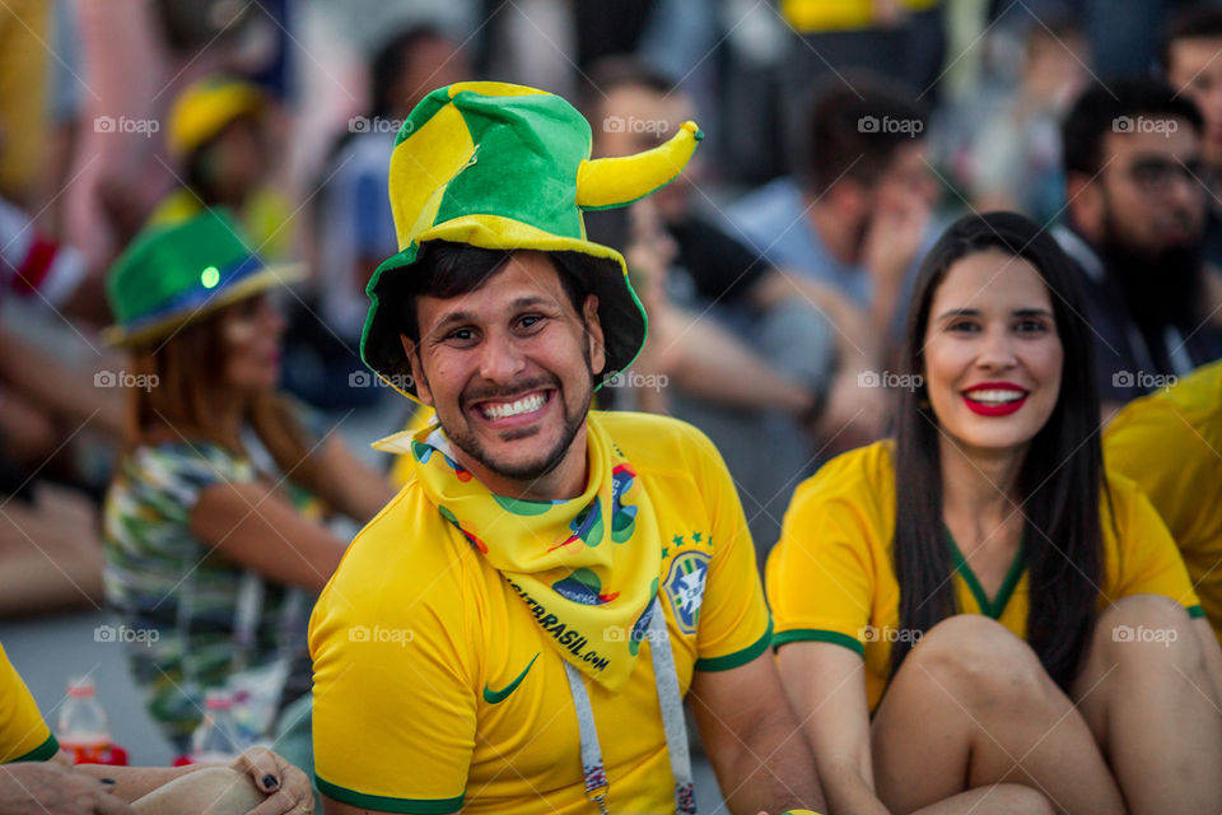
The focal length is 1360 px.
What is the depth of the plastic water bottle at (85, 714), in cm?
272.7
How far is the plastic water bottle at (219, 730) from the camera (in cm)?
295.5
